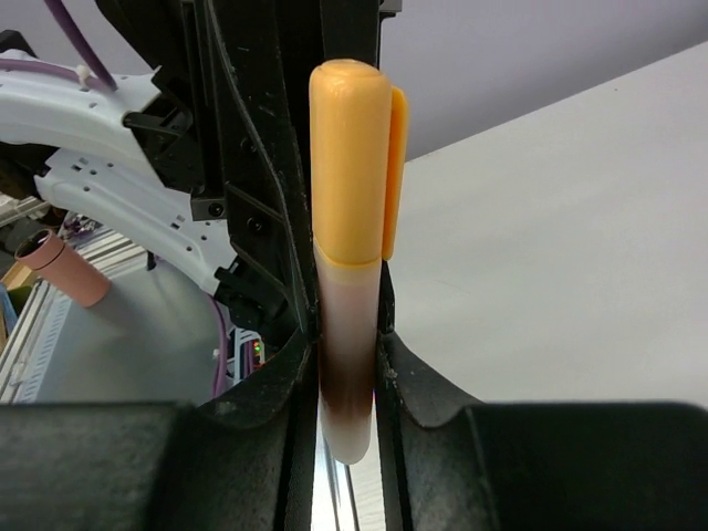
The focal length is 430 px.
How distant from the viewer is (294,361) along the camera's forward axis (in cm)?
10.4

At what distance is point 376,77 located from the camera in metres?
0.083

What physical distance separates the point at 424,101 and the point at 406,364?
0.668 metres

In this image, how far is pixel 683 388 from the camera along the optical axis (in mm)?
369

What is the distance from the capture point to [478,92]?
0.698 metres

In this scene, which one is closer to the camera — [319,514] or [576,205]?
[319,514]

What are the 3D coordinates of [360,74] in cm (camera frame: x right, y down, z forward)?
(0.2, -3.7, 8.3)

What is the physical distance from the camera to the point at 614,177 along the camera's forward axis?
538mm

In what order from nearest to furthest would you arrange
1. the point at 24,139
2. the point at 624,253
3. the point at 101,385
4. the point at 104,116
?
the point at 104,116, the point at 24,139, the point at 624,253, the point at 101,385

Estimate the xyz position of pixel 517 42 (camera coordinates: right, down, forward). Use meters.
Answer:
(0.250, -0.340, 0.650)

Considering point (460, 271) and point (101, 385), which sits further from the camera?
point (101, 385)

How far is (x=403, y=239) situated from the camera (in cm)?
59.6

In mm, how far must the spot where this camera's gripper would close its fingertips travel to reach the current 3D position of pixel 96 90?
273

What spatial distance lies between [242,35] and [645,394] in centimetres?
42.4

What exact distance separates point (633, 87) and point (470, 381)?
1.689 feet

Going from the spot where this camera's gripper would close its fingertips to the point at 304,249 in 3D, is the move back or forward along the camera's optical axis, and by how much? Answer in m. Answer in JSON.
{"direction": "back", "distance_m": 0.033}

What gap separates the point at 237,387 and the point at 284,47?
11.7 cm

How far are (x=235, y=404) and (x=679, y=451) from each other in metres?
0.065

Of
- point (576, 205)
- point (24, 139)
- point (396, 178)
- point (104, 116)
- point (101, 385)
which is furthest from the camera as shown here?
point (101, 385)

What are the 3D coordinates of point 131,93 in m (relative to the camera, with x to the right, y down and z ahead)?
(-0.151, -0.119, 0.294)

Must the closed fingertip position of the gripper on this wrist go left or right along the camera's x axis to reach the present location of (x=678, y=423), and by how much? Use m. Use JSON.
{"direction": "right", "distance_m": 0.027}

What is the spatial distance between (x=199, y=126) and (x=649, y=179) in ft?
1.799

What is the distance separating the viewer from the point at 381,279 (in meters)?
0.116

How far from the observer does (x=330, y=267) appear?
10.3 centimetres

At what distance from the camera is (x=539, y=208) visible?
0.548 metres

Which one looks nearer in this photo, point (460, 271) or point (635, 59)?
point (460, 271)

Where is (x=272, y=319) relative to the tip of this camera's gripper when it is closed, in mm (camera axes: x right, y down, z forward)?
(-85, 37, 326)
